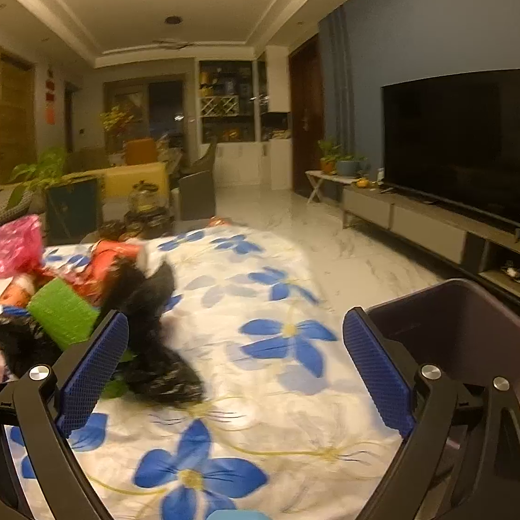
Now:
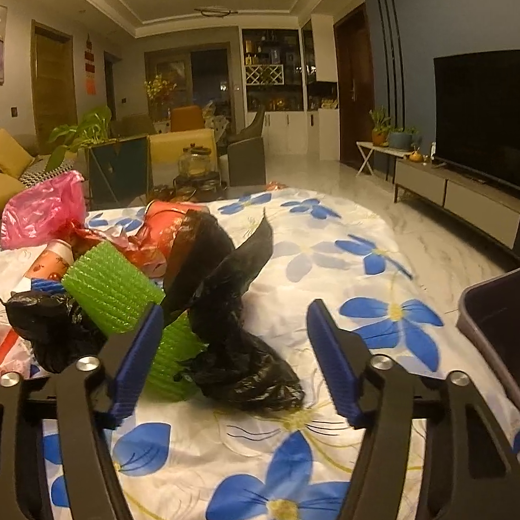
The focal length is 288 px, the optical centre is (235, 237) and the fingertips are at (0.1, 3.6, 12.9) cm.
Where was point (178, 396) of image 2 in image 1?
[114, 393]
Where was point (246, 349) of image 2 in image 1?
[161, 358]
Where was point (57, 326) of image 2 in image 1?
[24, 341]
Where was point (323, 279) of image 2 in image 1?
[231, 305]
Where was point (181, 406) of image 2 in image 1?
[117, 400]
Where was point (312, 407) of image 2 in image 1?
[210, 401]
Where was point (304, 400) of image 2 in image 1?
[204, 395]
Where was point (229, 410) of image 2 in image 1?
[150, 402]
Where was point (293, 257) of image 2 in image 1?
[209, 288]
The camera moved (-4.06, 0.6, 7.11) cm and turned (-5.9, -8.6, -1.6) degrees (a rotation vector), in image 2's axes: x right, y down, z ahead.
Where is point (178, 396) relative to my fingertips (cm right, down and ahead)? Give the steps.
Same point in image 1: (114, 393)
Lens distortion: too large to triangulate
Depth ≈ 17.9 cm
Right of the camera ≈ -4.1 cm
Down from the camera ≈ 11.2 cm
Offset = (right, down, depth) - fingertips = (-4.1, 11.2, 17.9) - (0.1, 3.6, 12.9) = (-4.2, 7.6, 5.0) cm
Would closing now pinch that exact spot? no
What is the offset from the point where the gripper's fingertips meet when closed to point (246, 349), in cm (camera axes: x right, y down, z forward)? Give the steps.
Same point in image 1: (161, 358)
Lens distortion: too large to triangulate
Depth ≈ 19.6 cm
Right of the camera ≈ 0.8 cm
Down from the camera ≈ 8.0 cm
Offset = (right, down, depth) - fingertips = (0.8, 8.0, 19.6) - (0.1, 3.6, 12.9) = (0.7, 4.4, 6.7) cm
Would closing now pinch that exact spot? no
